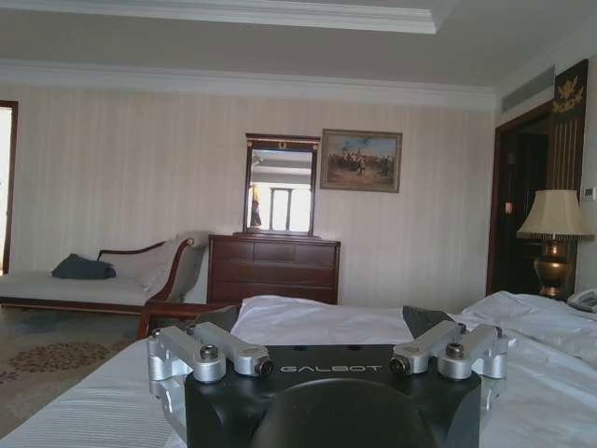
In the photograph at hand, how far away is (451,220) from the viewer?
3662 mm

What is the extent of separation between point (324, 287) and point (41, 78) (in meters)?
3.420

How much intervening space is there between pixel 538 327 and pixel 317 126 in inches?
109.34

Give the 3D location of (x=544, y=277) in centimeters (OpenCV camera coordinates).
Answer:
(160.0, 31.3, 239.7)

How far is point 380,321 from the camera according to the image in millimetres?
1435

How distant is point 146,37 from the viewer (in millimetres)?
2981

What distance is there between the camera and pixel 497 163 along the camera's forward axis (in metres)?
3.563

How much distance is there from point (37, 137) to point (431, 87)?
3911 mm

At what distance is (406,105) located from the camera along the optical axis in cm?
365.1

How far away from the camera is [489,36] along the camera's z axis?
2.730 m

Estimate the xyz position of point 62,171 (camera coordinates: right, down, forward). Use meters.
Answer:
(-2.334, -0.577, 3.609)

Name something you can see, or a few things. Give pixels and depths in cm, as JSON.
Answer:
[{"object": "dresser", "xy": [272, 267], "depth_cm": 318.0}]

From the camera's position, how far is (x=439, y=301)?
3.660 m

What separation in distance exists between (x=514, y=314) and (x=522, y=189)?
2.406 meters

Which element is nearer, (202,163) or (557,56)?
(557,56)

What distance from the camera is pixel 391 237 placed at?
3.658 m

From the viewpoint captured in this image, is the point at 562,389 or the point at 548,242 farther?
the point at 548,242

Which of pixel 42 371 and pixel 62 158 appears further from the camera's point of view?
pixel 62 158
